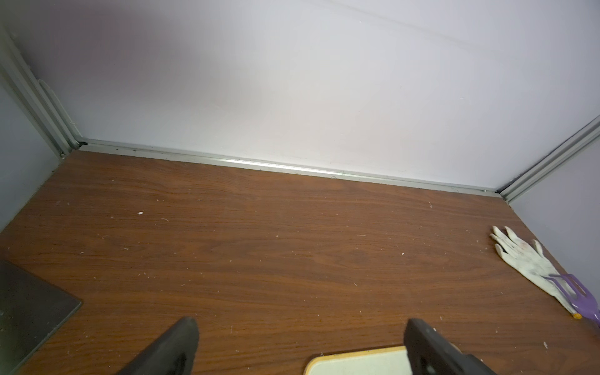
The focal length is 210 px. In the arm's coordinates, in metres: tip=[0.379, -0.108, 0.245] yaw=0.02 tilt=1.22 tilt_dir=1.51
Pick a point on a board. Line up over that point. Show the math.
Board: pixel (357, 362)
Where the gripper would land: below the image
Error right in the image: about 0.123 m
Error up in the image: about 0.015 m
Image right, in the arm's axes = (cos(yaw), sin(yaw)) = (cos(0.02), sin(0.02)) = (1.000, 0.020)
Image up, in the arm's axes = (-sin(yaw), cos(yaw)) = (-0.020, 1.000)
Move = error right * image right + error up * image up = 0.123 * (1.000, 0.020) + 0.015 * (-0.020, 1.000) = (0.123, 0.017) m
Goal = tip + move = (0.379, -0.108) + (0.123, 0.017) = (0.502, -0.091) m
Length of the move = sqrt(0.123^2 + 0.017^2) = 0.124 m
Lined up before moving (within 0.02 m)? 0.124 >= 0.02, so no
